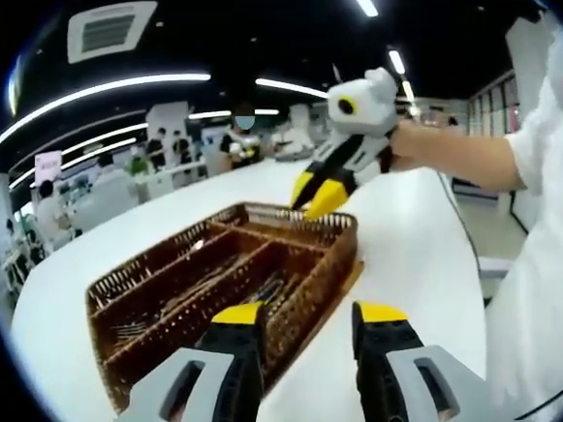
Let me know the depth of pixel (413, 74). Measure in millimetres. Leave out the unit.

2878

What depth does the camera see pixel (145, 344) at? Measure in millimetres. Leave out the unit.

116

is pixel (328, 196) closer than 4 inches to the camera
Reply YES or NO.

NO

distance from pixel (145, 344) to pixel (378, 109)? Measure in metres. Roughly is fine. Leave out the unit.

0.32

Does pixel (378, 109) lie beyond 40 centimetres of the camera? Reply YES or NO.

NO

